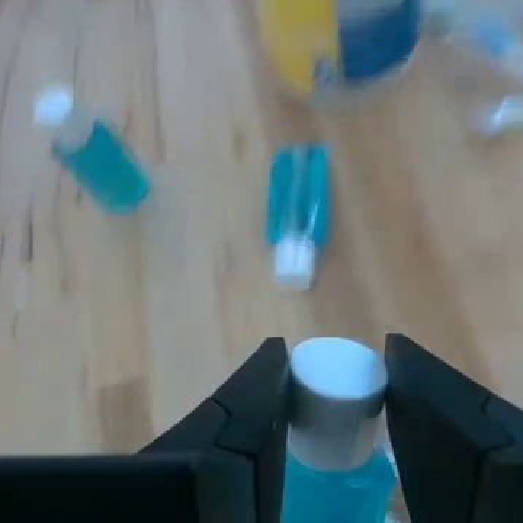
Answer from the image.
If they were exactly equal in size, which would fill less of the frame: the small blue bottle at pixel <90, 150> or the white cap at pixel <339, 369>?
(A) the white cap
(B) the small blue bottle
B

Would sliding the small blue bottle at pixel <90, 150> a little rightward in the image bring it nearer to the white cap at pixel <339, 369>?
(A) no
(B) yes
B

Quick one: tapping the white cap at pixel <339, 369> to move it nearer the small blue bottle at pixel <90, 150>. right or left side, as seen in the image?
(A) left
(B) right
B

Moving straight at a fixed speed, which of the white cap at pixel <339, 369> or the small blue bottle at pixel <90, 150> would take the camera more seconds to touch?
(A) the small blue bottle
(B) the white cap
A

